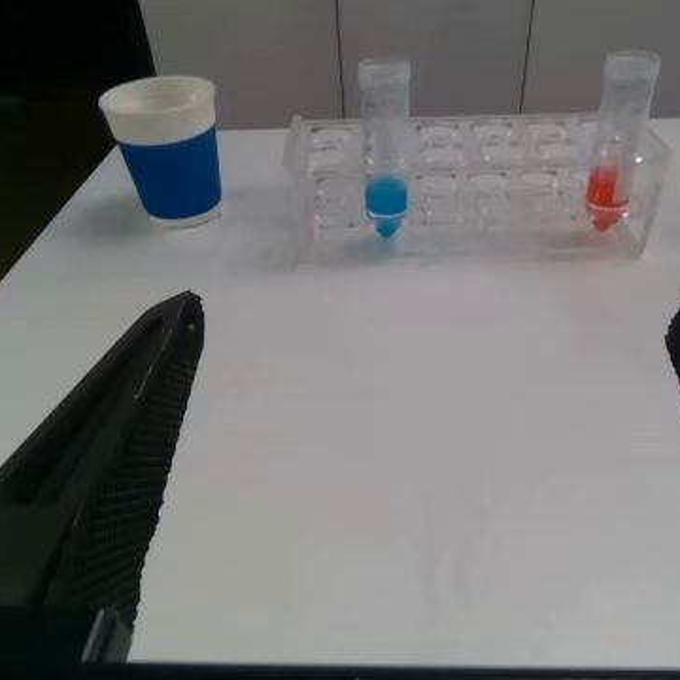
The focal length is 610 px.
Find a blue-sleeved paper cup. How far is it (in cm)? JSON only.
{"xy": [159, 114], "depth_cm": 39.7}
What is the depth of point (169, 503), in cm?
27.5
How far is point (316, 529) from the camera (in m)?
0.261
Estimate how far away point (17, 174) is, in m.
2.360
